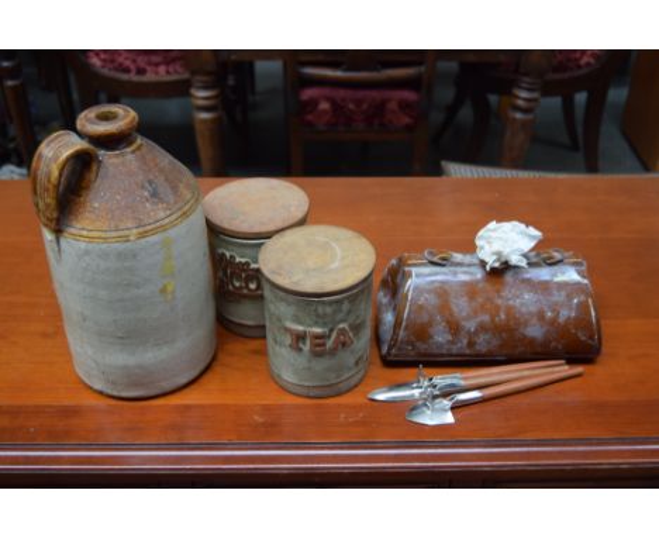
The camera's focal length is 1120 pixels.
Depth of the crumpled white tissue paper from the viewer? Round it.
1.3 m
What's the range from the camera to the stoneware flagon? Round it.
1.1 m
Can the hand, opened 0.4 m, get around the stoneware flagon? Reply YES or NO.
YES
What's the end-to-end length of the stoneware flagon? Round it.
0.3 m
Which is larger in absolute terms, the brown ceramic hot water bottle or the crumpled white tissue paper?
The brown ceramic hot water bottle
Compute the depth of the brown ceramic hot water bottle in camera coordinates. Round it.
1.2 m
